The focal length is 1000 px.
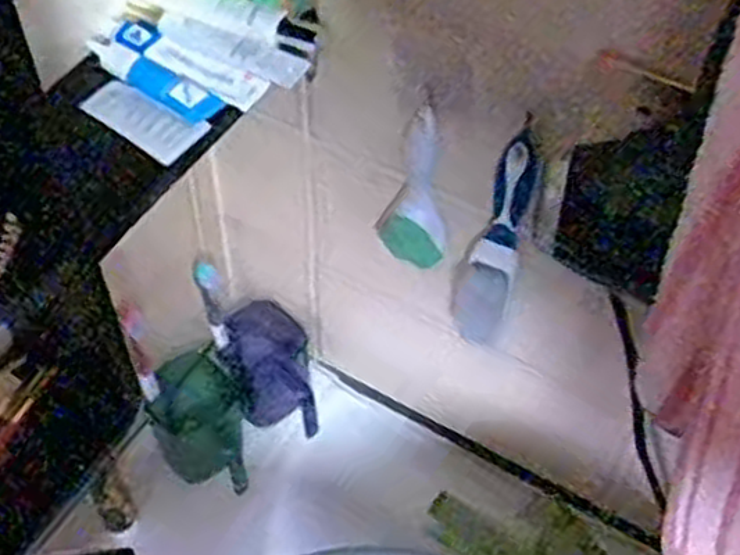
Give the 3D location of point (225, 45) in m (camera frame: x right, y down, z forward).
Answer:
(-0.089, -0.144, 0.610)

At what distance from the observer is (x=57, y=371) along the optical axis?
66.2 centimetres

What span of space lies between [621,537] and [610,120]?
0.463 metres

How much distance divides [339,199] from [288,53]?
0.199m

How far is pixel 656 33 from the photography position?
53.0 centimetres

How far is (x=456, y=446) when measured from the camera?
3.119ft

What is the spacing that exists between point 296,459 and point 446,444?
146mm

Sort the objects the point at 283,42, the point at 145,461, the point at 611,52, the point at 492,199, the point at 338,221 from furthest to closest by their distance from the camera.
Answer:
the point at 145,461, the point at 338,221, the point at 492,199, the point at 283,42, the point at 611,52

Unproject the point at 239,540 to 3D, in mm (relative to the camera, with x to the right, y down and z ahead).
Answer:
(-124, 250, 940)

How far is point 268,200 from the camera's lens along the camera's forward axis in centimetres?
84.8

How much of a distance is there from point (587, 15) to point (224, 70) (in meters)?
0.214

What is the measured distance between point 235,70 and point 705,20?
265mm

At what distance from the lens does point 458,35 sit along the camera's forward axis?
0.597 meters

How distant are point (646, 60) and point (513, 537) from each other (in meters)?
0.523

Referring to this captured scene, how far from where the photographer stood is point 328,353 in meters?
0.962

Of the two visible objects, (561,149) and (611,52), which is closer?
(611,52)

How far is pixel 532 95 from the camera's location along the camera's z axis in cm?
59.7

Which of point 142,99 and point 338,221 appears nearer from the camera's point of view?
point 142,99

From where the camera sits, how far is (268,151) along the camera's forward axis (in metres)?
0.802

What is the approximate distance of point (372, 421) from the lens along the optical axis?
97.0cm

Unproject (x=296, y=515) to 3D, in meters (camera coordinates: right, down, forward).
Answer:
(-0.071, 0.228, 0.952)

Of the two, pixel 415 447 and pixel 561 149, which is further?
pixel 415 447

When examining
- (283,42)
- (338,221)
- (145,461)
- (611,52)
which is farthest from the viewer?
(145,461)
